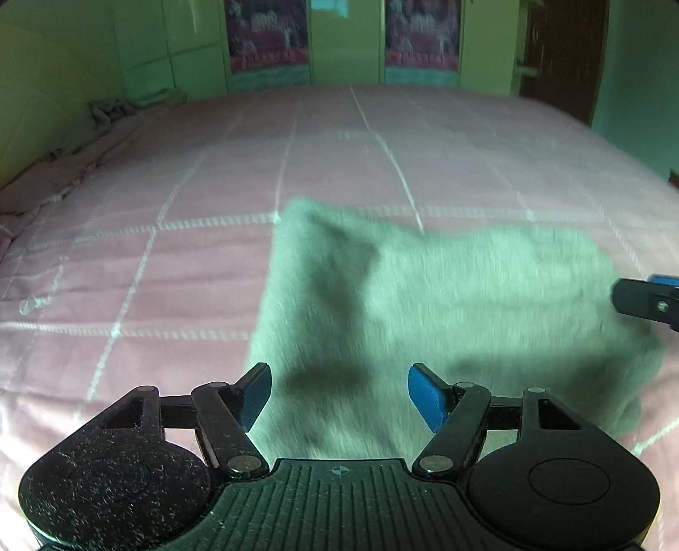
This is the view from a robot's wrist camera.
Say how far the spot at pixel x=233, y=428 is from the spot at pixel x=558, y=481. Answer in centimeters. 7.8 centimeters
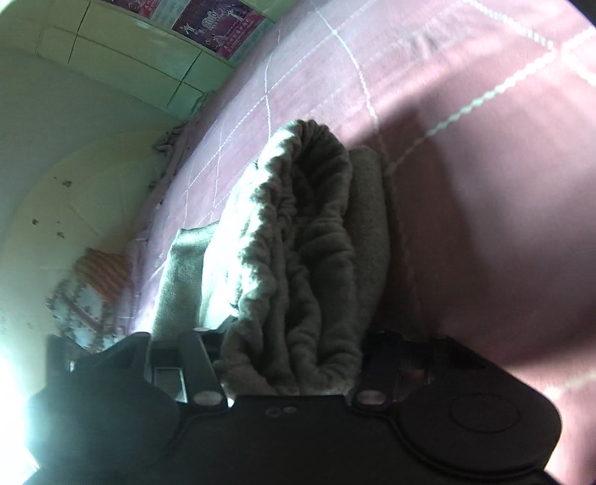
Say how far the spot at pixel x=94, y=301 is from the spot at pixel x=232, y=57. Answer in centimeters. 166.9 centimeters
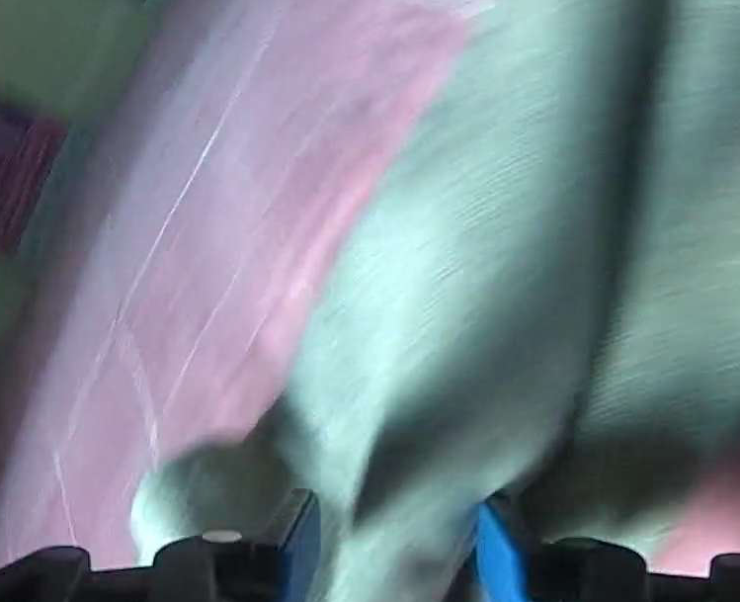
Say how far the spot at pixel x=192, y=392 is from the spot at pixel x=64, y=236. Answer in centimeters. 99.7 centimeters
